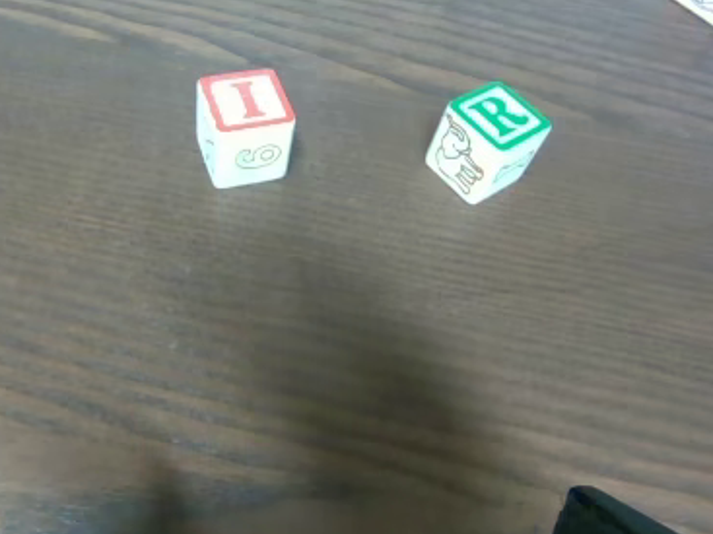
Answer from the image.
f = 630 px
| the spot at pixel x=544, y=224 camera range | 10.4 in |
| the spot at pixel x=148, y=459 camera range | 7.0 in |
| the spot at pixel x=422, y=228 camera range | 9.9 in |
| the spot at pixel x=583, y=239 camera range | 10.4 in |
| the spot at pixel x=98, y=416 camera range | 7.2 in |
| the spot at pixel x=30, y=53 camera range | 10.3 in |
